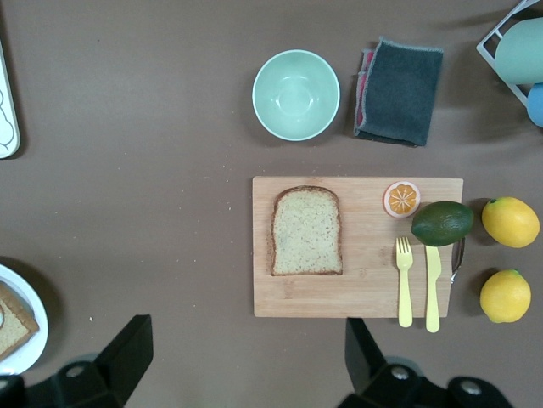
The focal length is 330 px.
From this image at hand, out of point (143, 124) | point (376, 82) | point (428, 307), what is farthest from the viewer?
point (428, 307)

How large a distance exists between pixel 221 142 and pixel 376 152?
244 millimetres

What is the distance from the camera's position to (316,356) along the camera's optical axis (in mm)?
589

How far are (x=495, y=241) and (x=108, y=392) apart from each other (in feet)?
2.01

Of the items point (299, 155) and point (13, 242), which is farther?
point (13, 242)

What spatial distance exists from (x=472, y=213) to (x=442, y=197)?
5.6 centimetres

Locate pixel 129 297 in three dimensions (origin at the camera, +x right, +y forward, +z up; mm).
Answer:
(-252, 571, -162)

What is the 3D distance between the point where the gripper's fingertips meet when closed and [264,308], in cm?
40.8

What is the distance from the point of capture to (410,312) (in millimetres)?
547

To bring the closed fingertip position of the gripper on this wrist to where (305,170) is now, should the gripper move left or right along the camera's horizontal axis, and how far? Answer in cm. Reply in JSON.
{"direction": "right", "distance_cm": 6.1}

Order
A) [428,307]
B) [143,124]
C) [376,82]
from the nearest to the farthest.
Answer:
[376,82] → [143,124] → [428,307]

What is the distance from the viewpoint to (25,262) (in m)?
0.56

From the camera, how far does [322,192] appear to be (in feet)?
1.69

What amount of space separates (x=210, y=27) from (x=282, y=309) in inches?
18.06

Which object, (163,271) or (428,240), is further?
(163,271)

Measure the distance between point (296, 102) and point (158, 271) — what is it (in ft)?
1.18

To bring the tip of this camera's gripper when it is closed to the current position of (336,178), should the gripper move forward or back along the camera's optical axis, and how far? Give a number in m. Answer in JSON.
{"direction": "forward", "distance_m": 0.348}

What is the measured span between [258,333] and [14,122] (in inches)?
20.64

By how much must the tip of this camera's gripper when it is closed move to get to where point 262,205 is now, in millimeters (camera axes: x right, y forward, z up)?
(-7, 357, 60)

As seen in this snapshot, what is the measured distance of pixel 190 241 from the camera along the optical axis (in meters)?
0.55

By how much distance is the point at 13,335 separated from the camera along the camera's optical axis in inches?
21.17

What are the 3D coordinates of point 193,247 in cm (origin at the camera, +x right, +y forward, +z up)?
(-13.5, 55.1, -7.1)

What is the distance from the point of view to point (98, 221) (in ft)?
1.79

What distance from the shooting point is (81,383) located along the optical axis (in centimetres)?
10.0

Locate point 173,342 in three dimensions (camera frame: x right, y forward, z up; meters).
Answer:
(-0.180, 0.587, -0.245)

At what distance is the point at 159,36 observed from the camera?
0.49 meters

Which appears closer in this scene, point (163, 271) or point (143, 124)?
point (143, 124)
